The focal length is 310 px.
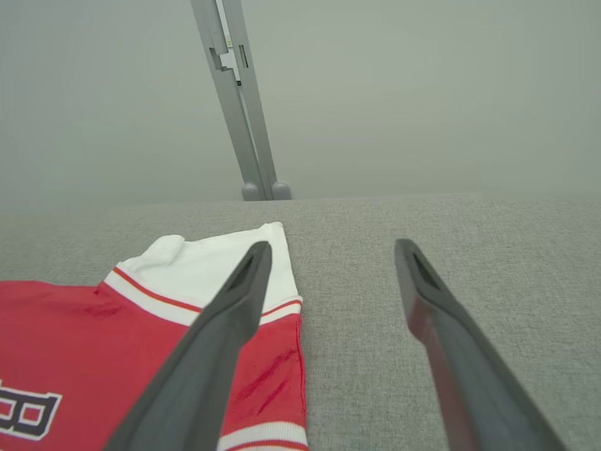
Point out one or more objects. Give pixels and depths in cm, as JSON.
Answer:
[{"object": "grey metal post", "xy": [235, 101], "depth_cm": 58.2}]

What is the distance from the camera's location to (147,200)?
0.76 metres

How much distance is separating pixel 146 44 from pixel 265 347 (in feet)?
1.92

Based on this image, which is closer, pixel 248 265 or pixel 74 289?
pixel 248 265

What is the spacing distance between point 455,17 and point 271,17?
0.28 m

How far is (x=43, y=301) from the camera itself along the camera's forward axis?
260 mm

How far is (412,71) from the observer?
1.622ft

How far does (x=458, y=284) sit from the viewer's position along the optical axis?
0.717 ft

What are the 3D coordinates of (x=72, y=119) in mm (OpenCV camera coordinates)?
(-473, -221, 663)

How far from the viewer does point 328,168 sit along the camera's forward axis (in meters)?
0.63

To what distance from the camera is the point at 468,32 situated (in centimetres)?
44.7

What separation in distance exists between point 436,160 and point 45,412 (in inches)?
24.10

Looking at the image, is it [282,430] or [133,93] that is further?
[133,93]

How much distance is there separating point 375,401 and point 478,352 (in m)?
0.12

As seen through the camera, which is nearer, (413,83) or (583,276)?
(583,276)

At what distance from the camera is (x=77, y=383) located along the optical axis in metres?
0.20

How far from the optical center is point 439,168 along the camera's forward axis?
583 millimetres

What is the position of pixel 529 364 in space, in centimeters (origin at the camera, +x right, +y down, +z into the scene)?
(13.0, 7.9, 16.5)
